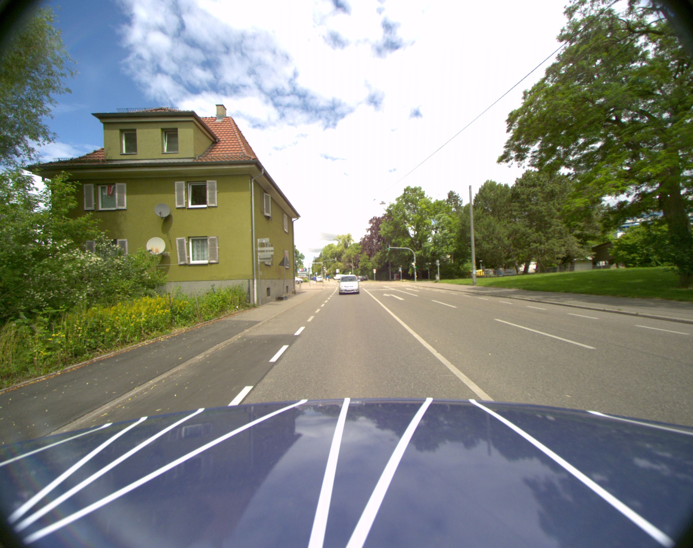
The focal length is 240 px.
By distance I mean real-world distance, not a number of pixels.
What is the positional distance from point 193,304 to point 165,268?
4.99 metres

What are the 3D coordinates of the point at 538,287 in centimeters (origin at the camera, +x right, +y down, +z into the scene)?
(1344, 77, 1718)

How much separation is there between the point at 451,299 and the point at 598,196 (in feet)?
25.2

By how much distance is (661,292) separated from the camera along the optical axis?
10.9m

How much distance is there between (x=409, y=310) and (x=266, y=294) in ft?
26.2

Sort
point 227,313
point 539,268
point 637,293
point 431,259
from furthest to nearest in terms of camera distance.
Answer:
1. point 431,259
2. point 539,268
3. point 637,293
4. point 227,313

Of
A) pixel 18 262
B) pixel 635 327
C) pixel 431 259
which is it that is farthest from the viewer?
pixel 431 259

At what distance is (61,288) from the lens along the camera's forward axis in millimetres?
4872

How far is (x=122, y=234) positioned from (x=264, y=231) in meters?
6.57

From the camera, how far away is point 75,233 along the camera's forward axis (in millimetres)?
5452

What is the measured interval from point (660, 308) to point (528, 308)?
12.8 ft

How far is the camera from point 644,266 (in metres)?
23.4

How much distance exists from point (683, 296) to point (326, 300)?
54.1 ft

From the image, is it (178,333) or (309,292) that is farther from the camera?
(309,292)

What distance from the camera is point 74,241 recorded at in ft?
18.7

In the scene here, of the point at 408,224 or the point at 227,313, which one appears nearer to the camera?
the point at 227,313

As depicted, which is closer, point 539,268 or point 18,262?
point 18,262

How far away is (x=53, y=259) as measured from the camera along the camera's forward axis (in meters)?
5.44

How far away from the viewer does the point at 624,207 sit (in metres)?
15.0

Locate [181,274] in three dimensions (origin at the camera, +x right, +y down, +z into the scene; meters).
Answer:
(-8.05, -0.10, 11.77)

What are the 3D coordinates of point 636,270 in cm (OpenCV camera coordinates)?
(2396, -47, 2022)

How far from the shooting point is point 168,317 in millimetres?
6914

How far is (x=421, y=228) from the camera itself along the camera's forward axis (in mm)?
45907
